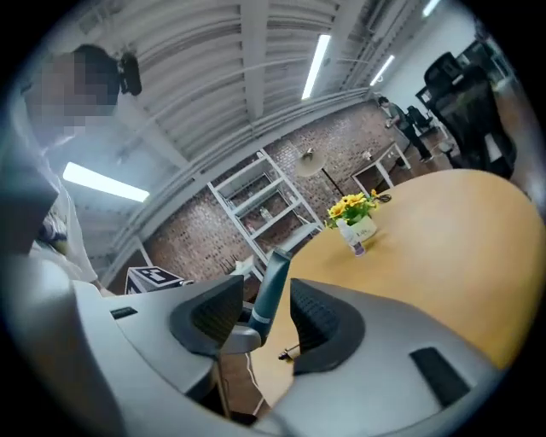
**Question:** Assess if the surface at x=276, y=224 is at a larger distance from the camera than the surface at x=370, y=120.
**Answer:** Nope

**Question:** Check whether the distance from the camera to the surface at x=253, y=113 exceeds 4.3 m.
**Answer:** Nope

**Question:** Any idea how far the surface at x=370, y=120 is from the surface at x=253, y=113?
**Answer:** Just about 3.82 m.

**Question:** depth from camera for the surface at x=294, y=223
**Answer:** It's about 2.44 m away.

**Question:** How far would I have to move to get from the surface at x=190, y=240 to the surface at x=230, y=170 in a straight line?
**Answer:** About 1.63 m apart.

